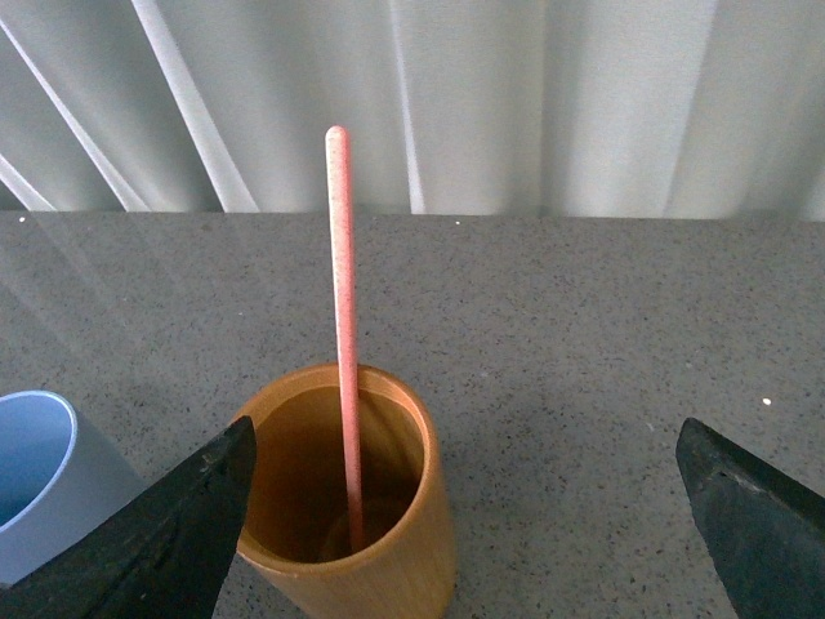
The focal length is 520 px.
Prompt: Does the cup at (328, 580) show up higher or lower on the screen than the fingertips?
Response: Lower

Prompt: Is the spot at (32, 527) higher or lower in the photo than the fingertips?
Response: Lower

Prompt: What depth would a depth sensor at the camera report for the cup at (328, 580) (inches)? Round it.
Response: About 6 inches

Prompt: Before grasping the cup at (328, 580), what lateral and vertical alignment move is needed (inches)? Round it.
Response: Left: 1 inch; down: 3 inches

